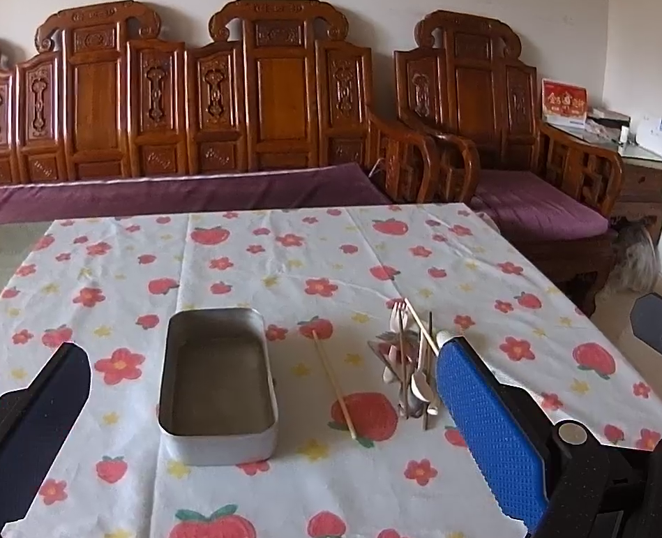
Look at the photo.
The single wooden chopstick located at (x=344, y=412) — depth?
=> About 0.489 m.
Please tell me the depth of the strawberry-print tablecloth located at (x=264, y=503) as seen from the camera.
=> About 0.375 m.
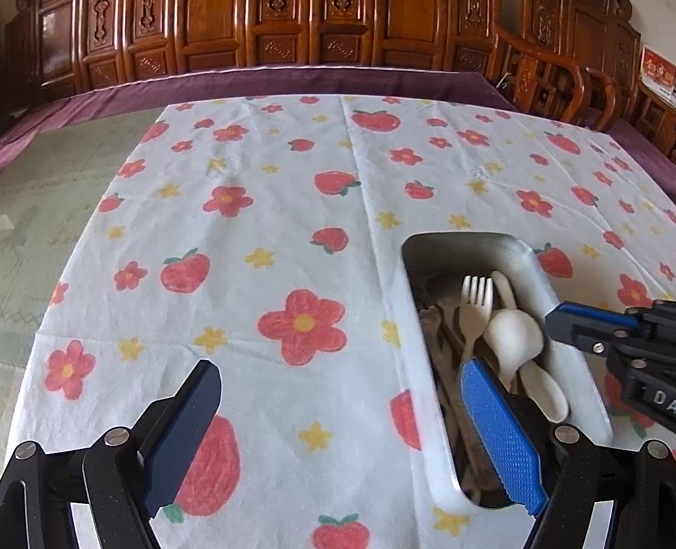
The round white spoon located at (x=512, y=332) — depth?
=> About 0.243 m.
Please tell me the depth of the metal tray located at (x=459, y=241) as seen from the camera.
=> About 0.288 m.
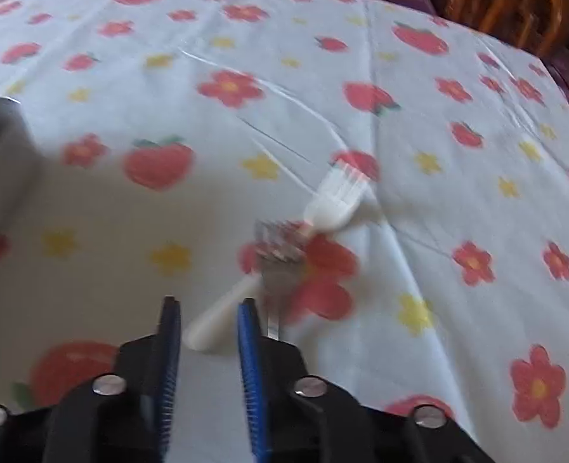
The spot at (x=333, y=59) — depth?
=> About 0.374 m.
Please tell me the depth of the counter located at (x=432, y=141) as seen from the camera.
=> About 0.317 m.
